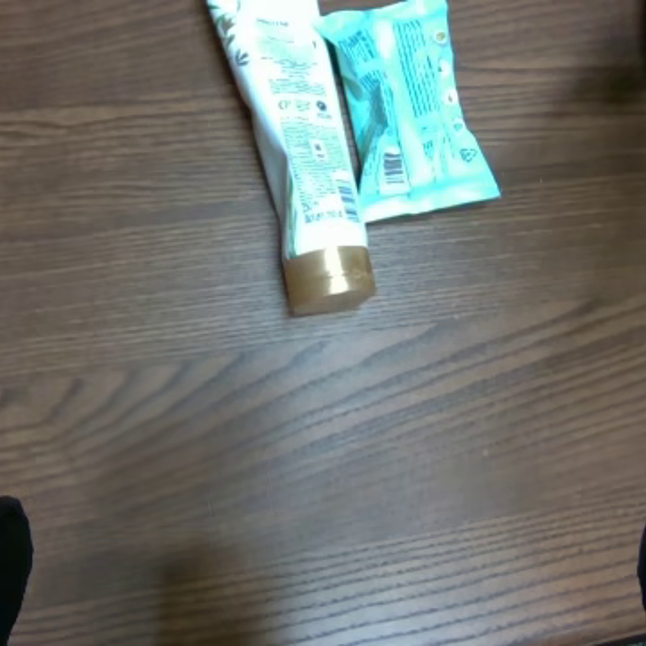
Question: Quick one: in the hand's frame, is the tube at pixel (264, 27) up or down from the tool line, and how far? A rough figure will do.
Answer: 8 cm up.

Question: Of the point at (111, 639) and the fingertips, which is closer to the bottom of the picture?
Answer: The point at (111, 639).

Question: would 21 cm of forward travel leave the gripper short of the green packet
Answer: Yes.

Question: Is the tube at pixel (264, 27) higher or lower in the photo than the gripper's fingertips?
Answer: Higher.

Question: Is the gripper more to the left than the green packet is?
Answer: Yes.

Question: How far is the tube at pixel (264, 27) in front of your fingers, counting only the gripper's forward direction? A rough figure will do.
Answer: 30 cm.

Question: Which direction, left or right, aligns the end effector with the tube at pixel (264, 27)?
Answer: Left.

